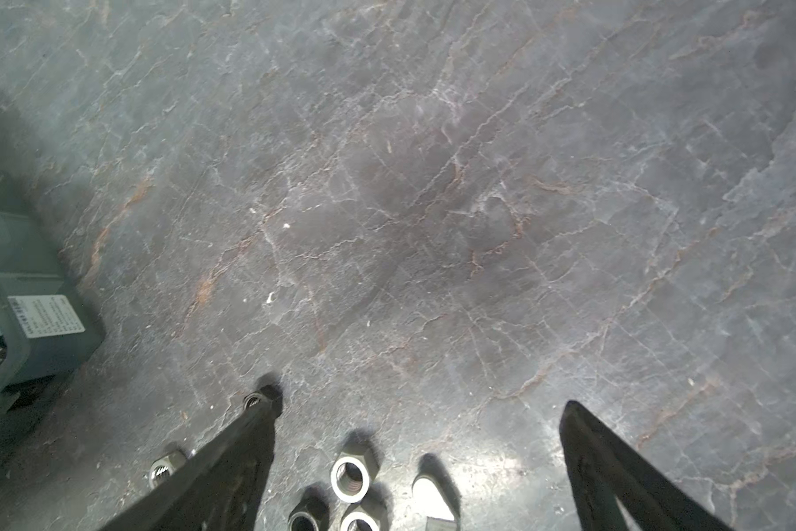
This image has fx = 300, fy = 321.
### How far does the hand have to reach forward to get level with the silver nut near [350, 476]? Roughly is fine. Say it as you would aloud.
forty-one millimetres

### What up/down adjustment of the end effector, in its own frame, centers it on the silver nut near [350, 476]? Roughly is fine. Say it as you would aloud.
one hundred three millimetres down

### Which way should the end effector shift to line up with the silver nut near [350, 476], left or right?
left

